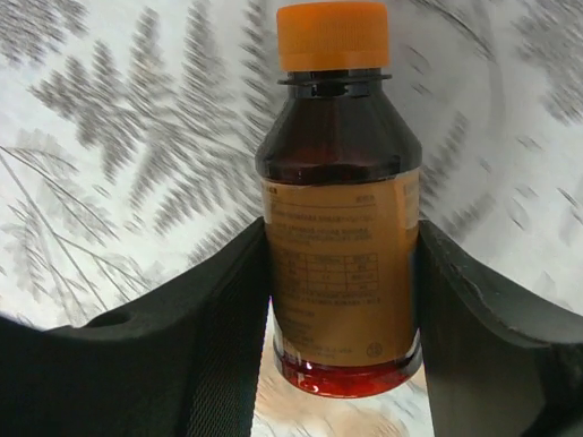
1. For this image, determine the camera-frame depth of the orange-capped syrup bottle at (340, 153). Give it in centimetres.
11.7 centimetres
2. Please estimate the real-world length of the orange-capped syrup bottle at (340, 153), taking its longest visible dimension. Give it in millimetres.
98 millimetres
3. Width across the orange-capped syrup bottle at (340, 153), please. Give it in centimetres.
4.0 centimetres
